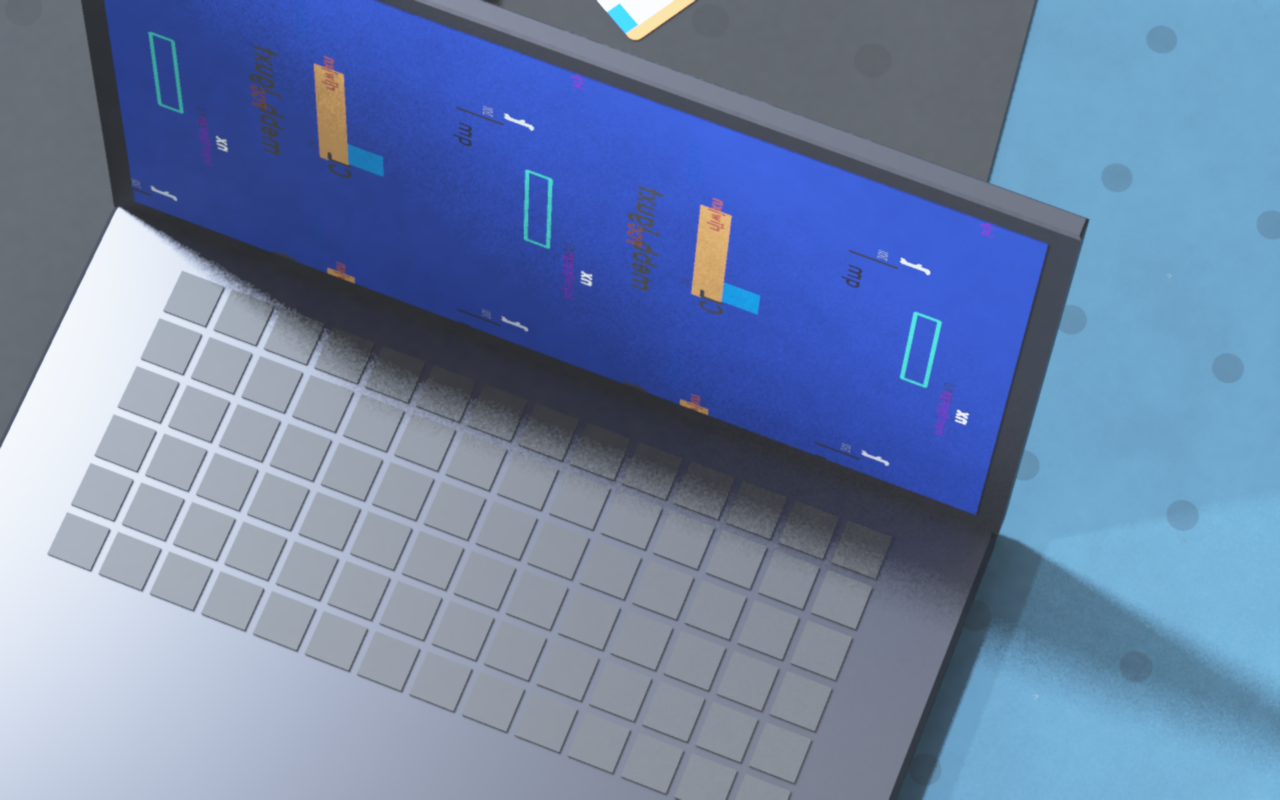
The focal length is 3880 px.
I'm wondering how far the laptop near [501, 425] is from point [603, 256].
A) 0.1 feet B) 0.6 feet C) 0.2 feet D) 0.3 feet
D)
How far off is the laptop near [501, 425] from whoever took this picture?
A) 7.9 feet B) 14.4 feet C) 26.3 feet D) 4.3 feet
D)
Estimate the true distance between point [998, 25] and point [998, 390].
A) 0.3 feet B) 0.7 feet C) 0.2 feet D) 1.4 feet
B)
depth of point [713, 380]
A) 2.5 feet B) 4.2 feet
B)
